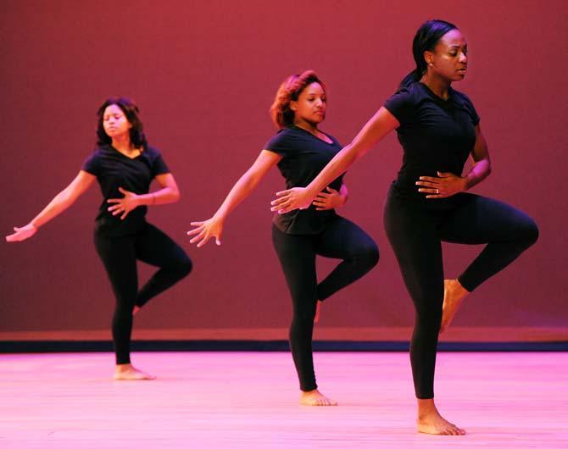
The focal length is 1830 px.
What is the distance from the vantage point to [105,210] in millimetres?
9206

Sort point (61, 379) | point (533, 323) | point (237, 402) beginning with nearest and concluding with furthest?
point (237, 402), point (61, 379), point (533, 323)

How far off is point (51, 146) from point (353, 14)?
2.24 meters

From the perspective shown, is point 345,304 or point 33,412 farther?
point 345,304

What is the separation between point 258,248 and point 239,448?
267 inches

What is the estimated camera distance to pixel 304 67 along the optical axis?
12017mm

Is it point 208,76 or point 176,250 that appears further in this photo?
point 208,76

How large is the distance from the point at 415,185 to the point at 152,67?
22.0 ft

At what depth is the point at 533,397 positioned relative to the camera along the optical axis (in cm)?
755

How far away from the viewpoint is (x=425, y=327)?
5.75 meters

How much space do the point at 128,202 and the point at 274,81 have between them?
10.4ft

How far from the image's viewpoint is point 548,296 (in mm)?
11808

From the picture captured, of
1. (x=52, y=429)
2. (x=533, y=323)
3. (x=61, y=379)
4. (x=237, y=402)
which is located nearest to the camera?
(x=52, y=429)

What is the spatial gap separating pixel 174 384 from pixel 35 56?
431cm

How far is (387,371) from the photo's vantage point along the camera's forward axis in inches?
382

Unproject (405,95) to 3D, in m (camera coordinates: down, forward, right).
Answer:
(-0.40, 5.61, 0.37)

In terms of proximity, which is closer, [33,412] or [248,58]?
[33,412]

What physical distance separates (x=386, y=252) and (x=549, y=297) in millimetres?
1106

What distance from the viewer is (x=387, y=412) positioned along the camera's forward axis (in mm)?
6841

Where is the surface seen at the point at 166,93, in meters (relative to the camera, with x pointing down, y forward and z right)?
(-0.88, 12.26, -0.79)

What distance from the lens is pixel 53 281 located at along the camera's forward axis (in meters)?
12.5

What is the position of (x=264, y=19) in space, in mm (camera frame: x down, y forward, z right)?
(-1360, 12095, -132)

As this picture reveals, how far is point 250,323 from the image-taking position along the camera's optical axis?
40.2 feet
